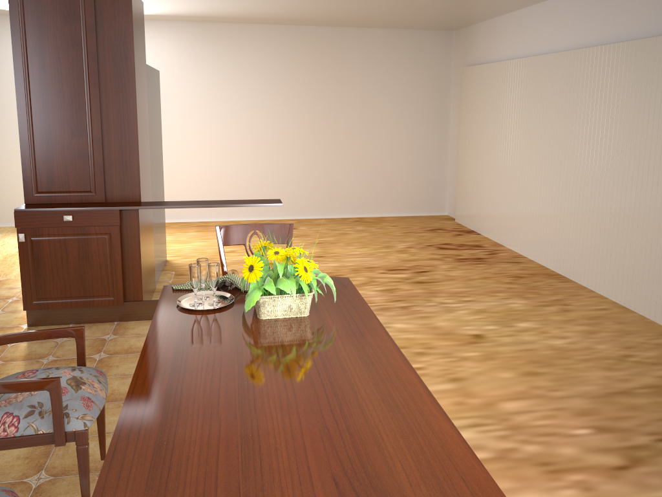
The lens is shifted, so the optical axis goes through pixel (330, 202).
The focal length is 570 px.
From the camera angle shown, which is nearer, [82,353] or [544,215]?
[82,353]

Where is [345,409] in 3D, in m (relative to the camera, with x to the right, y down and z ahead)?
(0.03, 0.48, 1.33)

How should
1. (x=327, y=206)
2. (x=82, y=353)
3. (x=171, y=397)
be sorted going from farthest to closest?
(x=327, y=206) → (x=82, y=353) → (x=171, y=397)

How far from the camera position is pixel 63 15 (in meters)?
3.59

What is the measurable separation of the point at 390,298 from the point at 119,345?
1.98 m

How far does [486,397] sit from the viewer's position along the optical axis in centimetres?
292

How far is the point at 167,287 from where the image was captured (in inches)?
86.8

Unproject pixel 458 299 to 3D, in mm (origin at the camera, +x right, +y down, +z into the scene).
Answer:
(985, 744, 4408)

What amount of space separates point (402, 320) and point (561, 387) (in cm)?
120

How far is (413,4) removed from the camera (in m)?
5.63

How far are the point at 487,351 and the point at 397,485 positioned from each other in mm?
2571

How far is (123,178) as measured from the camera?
3841 millimetres

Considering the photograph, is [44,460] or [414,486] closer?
[414,486]

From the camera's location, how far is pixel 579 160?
4792 millimetres

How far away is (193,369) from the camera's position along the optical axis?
1516 millimetres

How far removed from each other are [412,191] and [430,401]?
21.3 feet

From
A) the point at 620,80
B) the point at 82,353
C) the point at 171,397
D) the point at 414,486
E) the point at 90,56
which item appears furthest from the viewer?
the point at 620,80

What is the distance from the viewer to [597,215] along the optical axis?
4.57 m

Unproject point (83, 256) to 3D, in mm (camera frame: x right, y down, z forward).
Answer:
(-1598, 348, 3693)

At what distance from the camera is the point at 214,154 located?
7.21m

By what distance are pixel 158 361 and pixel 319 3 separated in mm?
4711

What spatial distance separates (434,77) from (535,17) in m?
2.10

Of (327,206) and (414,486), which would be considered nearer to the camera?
(414,486)
